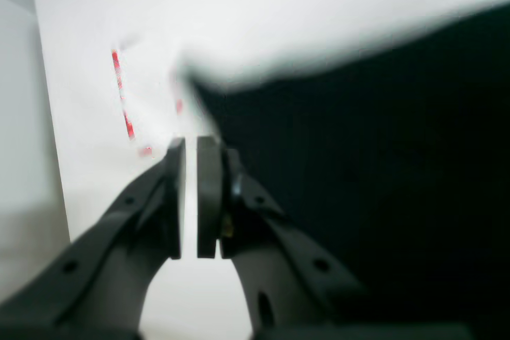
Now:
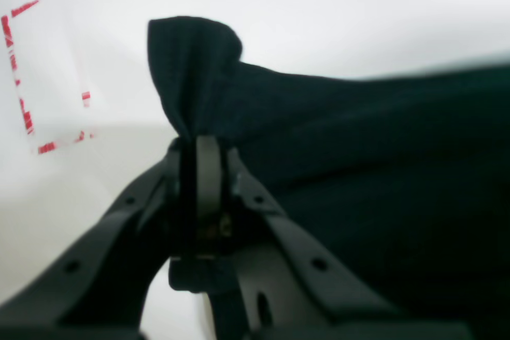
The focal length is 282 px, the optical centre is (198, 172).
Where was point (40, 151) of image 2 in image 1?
[139, 153]
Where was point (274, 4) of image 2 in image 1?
[348, 14]
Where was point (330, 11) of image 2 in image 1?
[405, 13]
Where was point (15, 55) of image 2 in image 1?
[121, 78]
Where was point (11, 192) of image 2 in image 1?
[115, 188]
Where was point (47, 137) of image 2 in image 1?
[145, 142]
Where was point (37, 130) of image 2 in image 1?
[137, 136]
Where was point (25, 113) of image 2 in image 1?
[128, 123]
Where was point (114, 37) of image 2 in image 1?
[202, 56]
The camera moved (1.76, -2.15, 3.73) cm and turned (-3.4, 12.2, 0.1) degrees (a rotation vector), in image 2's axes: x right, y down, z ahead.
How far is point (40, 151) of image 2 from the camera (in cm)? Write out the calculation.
Same point in image 1: (139, 153)
Lens distortion: small
Without the rotation = (139, 153) rotated by (3.4, -12.2, -0.1) degrees = (72, 134)
Disparity in x = 72 - 40 = 32 px
Pixels from centre = 72 - 198 = -126 px
Depth = (focal length · move right - pixels from centre · move ahead) / disparity = (282 · 1.76 - (-126) · 3.73) / 32 = (496.32 - (-469.98)) / 32 = 966.3 / 32 = 30.2 cm
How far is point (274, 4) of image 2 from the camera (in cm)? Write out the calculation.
Same point in image 1: (348, 14)
Lens distortion: small
Without the rotation = (348, 14) rotated by (3.4, -12.2, -0.1) degrees = (281, 6)
Disparity in x = 281 - 274 = 7 px, too small to triangulate
Depth ≈ 21.6 cm
